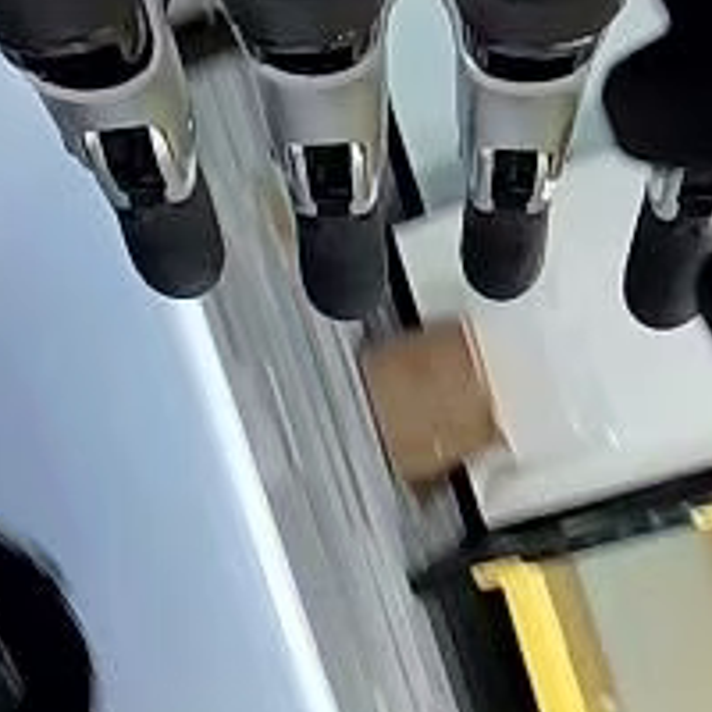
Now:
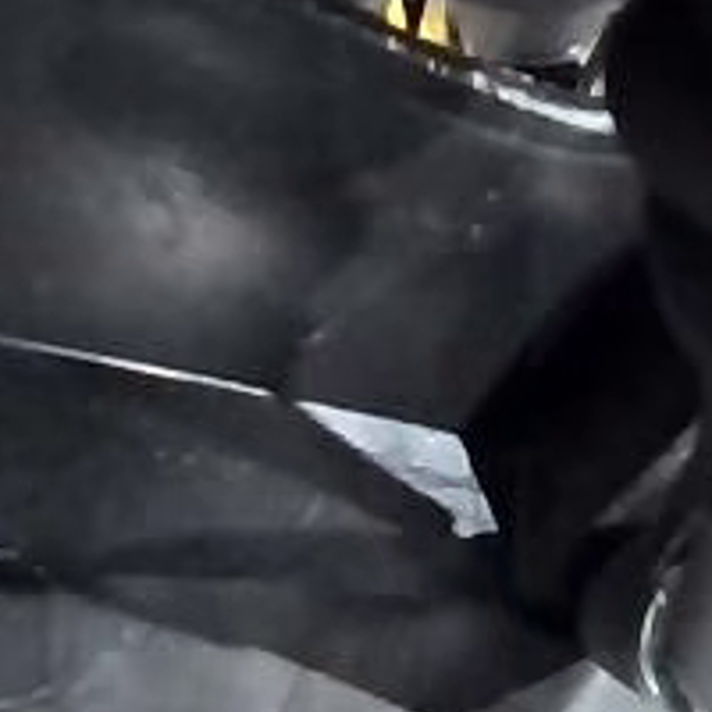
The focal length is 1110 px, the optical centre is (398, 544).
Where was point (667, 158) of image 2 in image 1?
on the gripper
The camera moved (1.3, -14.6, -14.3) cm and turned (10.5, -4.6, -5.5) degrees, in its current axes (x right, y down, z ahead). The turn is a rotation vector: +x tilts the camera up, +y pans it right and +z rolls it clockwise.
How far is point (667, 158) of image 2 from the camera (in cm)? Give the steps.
Same point in image 1: it moves with the camera, so can't triangulate
Estimated depth ≈ 7.5 cm
